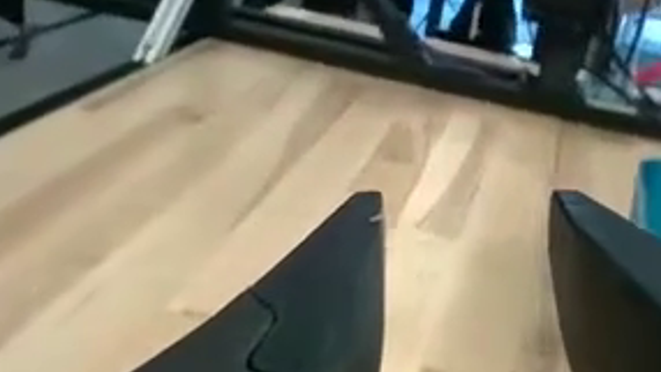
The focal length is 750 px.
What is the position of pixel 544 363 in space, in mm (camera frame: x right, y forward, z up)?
(109, 383, -89)

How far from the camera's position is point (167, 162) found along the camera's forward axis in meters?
0.532

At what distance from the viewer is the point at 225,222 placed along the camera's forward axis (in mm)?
471

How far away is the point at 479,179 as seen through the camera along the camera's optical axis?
0.569 meters

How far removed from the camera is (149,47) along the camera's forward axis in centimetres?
71.3

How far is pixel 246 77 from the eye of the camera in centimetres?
70.6

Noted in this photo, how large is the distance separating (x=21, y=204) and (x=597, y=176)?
0.418 metres

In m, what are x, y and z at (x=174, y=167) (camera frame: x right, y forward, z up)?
(-0.104, 0.529, 0.014)

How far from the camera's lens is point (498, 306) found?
1.393 feet

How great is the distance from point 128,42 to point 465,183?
0.387 metres

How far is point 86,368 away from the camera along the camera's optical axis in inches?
13.75

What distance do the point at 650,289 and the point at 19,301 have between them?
35.7cm

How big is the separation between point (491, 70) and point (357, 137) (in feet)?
0.714

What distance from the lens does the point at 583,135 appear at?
0.684 m

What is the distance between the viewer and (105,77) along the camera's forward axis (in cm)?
66.0

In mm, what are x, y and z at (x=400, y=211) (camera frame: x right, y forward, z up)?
(49, 509, -16)

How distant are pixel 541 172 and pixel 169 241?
0.303 meters
